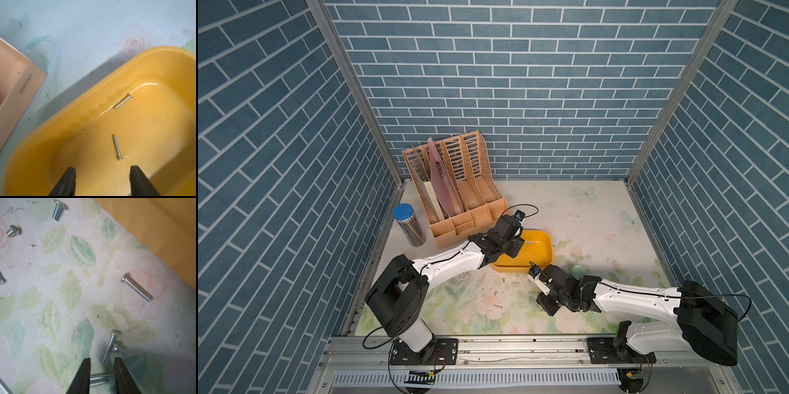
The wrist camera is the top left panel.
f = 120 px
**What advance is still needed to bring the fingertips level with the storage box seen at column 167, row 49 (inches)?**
~3.1 in.

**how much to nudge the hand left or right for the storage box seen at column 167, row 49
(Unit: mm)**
Right 71 mm.

